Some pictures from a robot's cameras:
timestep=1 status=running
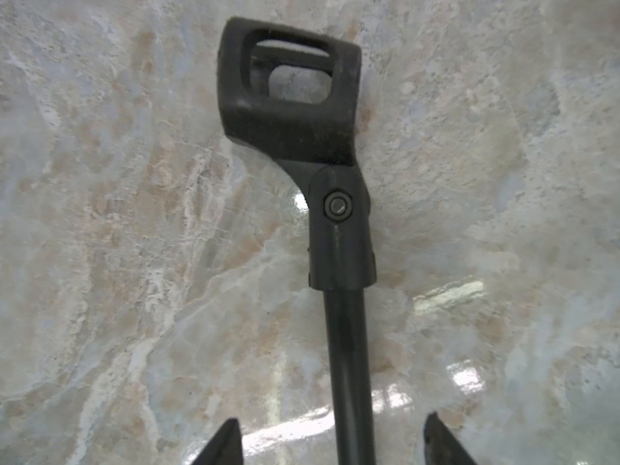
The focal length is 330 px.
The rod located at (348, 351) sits 12.2 cm from the camera.
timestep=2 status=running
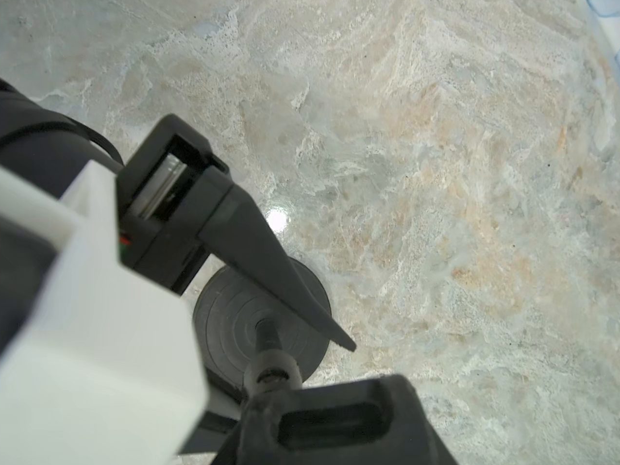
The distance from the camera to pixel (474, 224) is 32.2 cm.
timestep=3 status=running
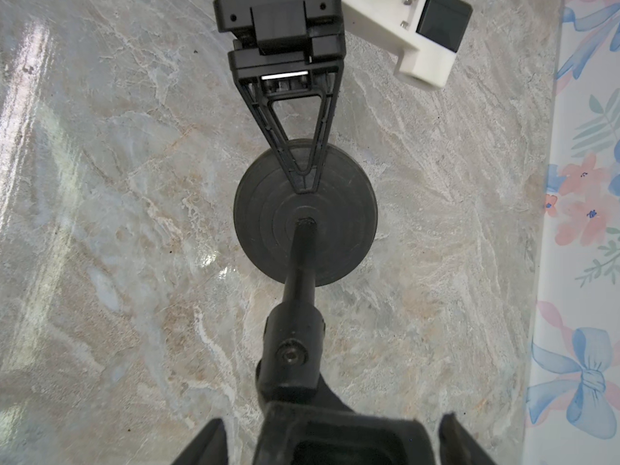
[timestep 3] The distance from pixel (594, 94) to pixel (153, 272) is 71.2 cm.
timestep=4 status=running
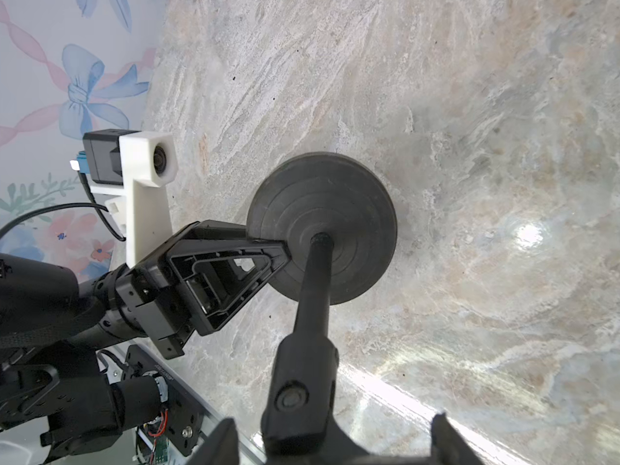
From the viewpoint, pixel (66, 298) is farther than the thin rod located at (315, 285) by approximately 8.8 cm.
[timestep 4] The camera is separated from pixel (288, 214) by 23.1 cm.
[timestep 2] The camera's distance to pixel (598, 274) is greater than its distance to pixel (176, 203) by 23.7 cm.
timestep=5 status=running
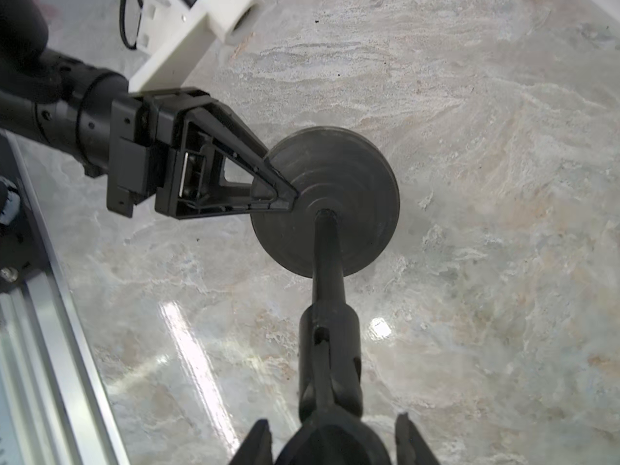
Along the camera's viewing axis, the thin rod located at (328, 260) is 17.1 cm out.
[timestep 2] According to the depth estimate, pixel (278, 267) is 11.7 cm from the camera.
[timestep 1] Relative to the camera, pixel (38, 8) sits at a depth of 16.7 cm.
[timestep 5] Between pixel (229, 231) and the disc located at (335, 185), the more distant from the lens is pixel (229, 231).
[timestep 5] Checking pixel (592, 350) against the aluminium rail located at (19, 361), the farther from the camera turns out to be the aluminium rail located at (19, 361).
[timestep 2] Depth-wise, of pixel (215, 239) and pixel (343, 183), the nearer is pixel (215, 239).
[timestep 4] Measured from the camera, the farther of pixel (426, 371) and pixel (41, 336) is pixel (426, 371).
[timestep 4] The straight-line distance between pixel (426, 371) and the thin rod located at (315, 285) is 18.8 cm.
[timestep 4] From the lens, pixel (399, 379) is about 30.0 cm away.
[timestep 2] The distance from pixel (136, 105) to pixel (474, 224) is 31.8 cm.
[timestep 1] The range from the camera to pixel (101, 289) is 16.3 cm.
